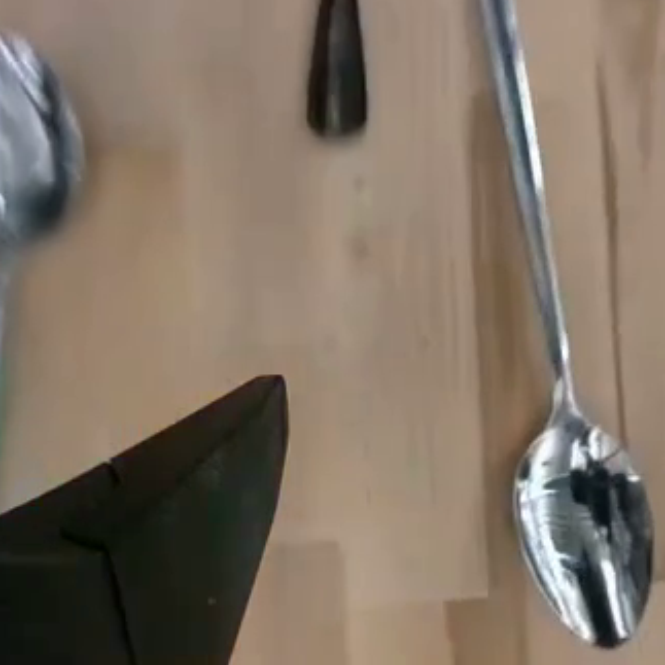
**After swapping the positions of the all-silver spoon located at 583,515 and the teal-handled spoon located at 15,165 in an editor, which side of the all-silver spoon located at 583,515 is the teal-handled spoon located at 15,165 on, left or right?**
right

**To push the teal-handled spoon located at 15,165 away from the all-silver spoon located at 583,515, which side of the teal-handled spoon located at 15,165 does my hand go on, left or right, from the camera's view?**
right

